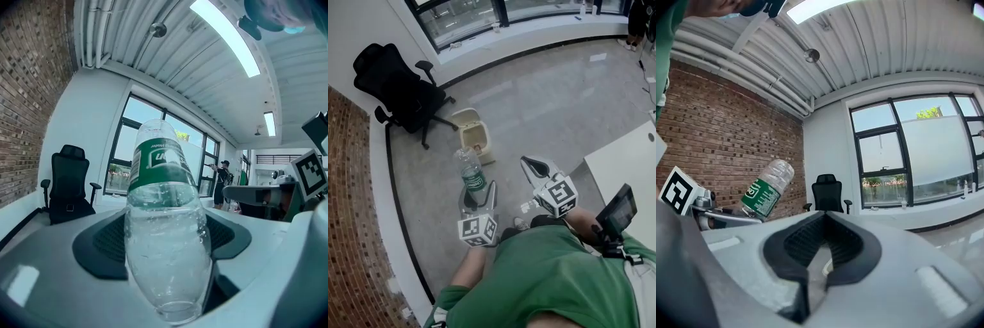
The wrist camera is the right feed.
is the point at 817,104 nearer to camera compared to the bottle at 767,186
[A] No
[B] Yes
A

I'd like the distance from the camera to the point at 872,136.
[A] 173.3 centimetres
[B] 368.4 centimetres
A

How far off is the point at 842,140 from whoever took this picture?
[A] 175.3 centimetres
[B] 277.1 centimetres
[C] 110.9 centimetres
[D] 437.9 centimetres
A

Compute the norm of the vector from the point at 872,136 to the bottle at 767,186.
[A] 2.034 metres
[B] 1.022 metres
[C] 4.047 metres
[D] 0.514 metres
A

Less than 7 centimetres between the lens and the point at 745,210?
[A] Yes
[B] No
B

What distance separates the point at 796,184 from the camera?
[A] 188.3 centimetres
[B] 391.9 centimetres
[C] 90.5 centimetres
A

